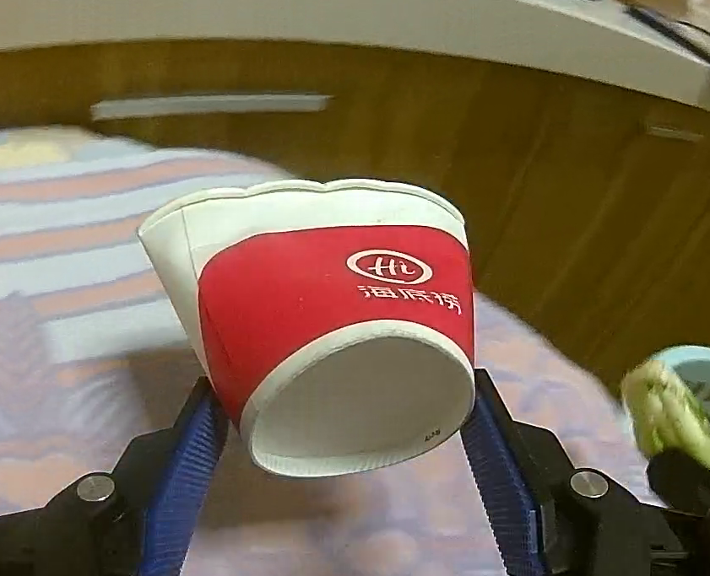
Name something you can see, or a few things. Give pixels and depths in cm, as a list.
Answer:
- patterned tablecloth (25,374): 15.9 cm
- red paper cup (329,320): 9.4 cm

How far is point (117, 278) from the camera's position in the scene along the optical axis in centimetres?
19.7

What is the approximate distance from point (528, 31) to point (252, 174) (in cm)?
22.1

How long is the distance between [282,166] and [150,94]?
108mm

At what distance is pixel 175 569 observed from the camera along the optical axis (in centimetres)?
7.8

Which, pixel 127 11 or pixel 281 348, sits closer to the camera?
pixel 281 348

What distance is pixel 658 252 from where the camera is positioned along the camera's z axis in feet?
2.338

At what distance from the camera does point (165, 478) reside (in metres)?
0.081

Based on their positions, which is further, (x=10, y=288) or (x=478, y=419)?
(x=10, y=288)

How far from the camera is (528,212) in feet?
1.647

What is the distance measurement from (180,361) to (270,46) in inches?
7.58

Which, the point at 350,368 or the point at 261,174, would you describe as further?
the point at 261,174

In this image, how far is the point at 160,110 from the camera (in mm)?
275

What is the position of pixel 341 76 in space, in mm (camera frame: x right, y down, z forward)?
(-8, -134, 310)

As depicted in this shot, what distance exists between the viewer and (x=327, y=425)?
0.343ft

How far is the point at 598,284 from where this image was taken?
70.4 cm

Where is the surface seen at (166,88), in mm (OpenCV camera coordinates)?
(-110, -115, 273)

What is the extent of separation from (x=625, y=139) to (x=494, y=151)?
176mm
